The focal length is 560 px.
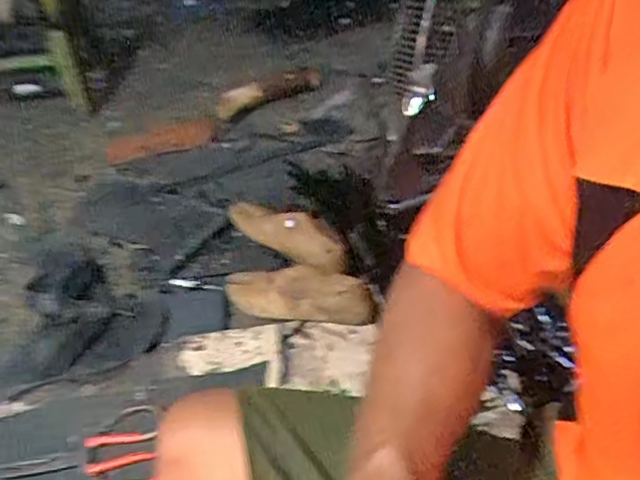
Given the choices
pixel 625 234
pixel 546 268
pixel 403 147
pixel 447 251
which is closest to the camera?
pixel 625 234

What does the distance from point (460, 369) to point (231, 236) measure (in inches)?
24.27

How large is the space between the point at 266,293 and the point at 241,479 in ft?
1.218

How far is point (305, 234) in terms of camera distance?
2.933ft

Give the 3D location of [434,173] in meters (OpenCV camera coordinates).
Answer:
(0.196, -0.115, 0.970)

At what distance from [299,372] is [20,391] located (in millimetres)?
383

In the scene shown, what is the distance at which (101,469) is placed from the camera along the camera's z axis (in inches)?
25.59

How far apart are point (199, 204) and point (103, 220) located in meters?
0.161

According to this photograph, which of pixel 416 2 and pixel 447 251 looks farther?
pixel 416 2

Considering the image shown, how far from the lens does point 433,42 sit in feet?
2.606

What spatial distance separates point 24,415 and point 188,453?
36.2cm

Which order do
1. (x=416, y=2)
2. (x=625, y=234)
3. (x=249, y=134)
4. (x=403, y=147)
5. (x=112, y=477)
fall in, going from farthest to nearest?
(x=403, y=147)
(x=249, y=134)
(x=416, y=2)
(x=112, y=477)
(x=625, y=234)

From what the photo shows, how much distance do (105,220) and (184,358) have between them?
31.0 centimetres

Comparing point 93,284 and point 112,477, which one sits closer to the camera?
point 112,477

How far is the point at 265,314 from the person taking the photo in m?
0.819

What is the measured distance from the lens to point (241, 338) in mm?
778

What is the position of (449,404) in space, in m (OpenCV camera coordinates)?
(0.079, 0.101, 0.346)

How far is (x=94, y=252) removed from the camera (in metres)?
0.954

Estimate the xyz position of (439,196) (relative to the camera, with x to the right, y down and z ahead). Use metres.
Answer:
(0.080, -0.029, 0.380)

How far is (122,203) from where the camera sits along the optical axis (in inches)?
34.98

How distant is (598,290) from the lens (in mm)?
267

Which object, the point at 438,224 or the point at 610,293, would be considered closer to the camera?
the point at 610,293

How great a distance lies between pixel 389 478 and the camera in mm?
291
